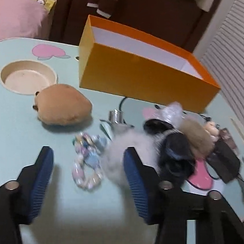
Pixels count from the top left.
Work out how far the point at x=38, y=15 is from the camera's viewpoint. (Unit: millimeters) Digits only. 537
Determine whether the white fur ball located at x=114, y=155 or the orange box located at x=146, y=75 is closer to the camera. white fur ball
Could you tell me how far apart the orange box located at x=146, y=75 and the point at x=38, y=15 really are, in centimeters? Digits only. 57.5
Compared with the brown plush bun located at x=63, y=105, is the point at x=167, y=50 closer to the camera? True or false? False.
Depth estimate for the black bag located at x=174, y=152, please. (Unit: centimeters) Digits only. 15.4
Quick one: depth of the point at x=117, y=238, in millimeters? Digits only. 131
